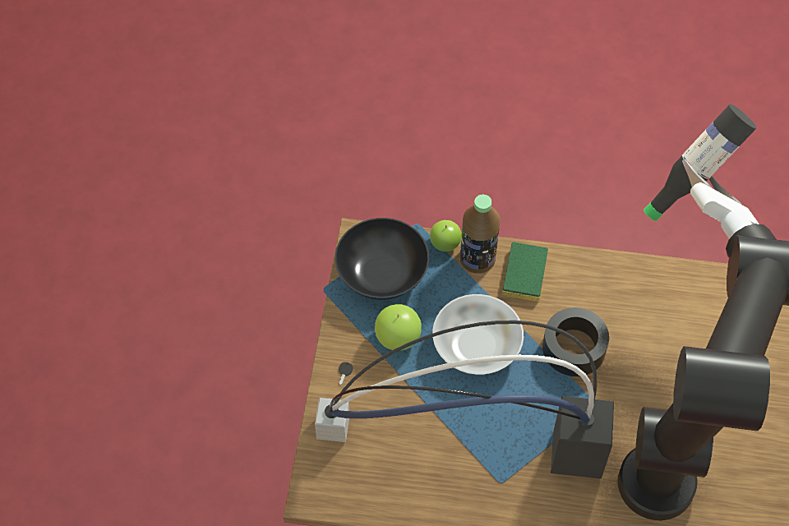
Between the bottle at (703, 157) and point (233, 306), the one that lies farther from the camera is point (233, 306).
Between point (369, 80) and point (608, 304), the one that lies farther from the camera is point (369, 80).
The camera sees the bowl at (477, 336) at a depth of 2.49 metres.
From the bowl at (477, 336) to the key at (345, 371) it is 0.25 metres.
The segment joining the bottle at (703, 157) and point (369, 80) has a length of 1.59 metres.
